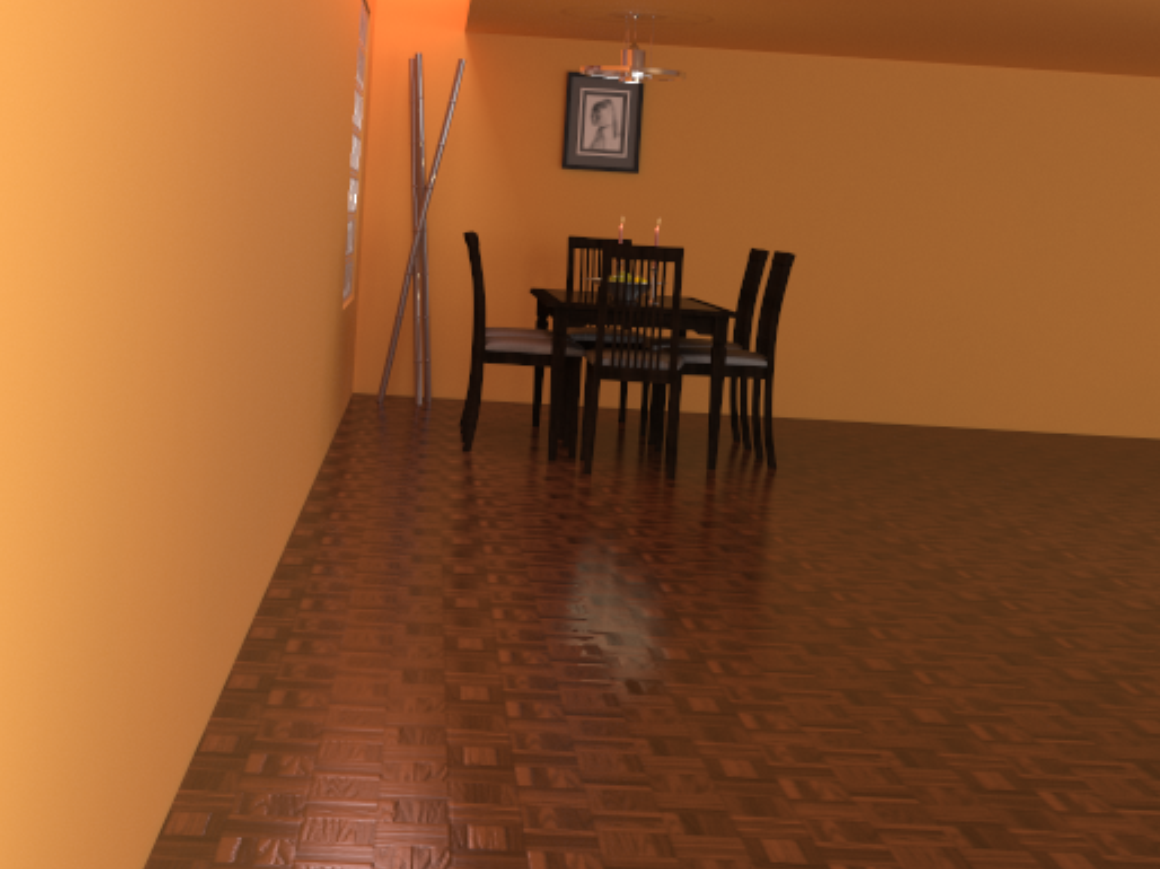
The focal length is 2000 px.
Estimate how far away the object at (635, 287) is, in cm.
775.6
